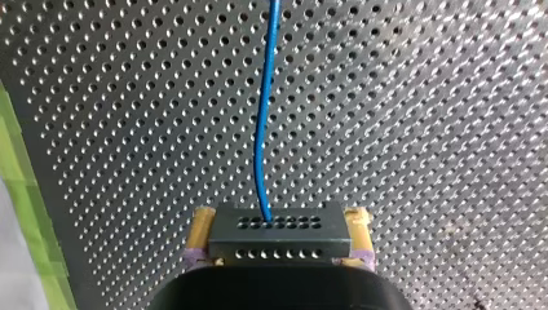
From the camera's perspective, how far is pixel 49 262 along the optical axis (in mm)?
515

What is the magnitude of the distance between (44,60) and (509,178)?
19.59 inches

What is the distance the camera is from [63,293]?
1.779 ft

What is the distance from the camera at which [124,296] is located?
1.766ft

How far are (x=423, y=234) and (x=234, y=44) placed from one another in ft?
1.006

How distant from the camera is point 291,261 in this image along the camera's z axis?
0.112 meters

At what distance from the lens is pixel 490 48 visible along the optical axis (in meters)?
0.361

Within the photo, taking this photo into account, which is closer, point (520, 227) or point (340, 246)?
point (340, 246)

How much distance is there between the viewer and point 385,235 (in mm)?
468

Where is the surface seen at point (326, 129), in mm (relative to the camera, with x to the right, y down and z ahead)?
(53, -38, 407)

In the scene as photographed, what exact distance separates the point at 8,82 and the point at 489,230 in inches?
21.66

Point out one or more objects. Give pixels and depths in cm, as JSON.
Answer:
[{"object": "grey connector", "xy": [279, 234], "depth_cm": 11.2}]

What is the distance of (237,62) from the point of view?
378 millimetres

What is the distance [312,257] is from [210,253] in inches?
1.16

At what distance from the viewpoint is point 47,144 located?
16.90 inches

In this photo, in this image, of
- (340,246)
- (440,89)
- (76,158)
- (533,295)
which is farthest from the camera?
(533,295)

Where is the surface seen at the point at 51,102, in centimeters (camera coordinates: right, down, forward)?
(-23.3, -6.6, 40.6)

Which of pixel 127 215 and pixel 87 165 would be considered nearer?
pixel 87 165
